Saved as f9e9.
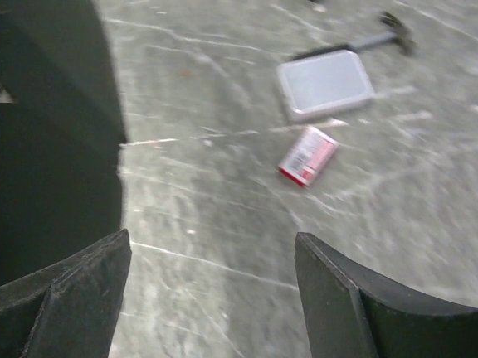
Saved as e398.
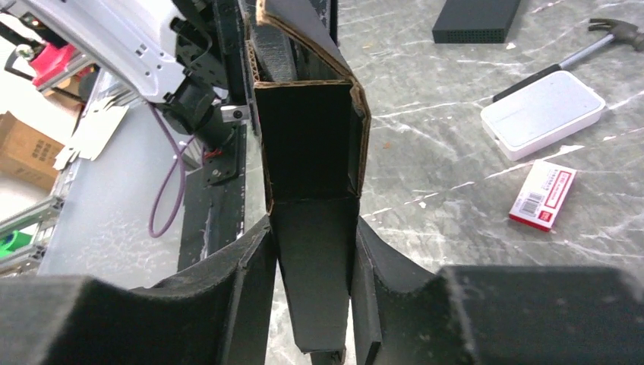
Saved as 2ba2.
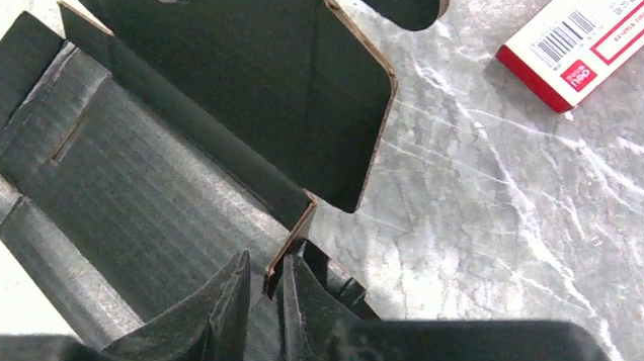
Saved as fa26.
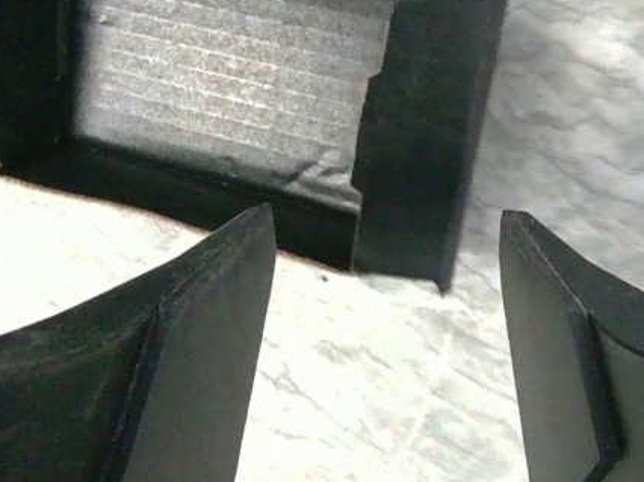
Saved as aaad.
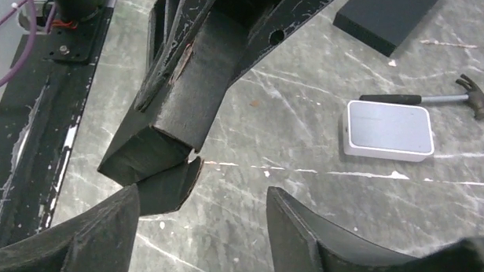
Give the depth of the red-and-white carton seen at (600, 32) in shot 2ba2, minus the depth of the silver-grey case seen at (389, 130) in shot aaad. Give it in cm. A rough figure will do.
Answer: -25 centimeters
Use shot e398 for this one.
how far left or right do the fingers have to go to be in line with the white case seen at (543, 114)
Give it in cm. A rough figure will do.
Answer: 24 centimeters right
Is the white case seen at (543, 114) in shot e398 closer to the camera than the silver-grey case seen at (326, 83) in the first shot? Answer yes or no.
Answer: yes
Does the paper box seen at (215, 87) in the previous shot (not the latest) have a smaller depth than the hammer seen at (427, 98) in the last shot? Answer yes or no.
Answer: yes
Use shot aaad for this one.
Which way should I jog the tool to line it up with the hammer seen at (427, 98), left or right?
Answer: right
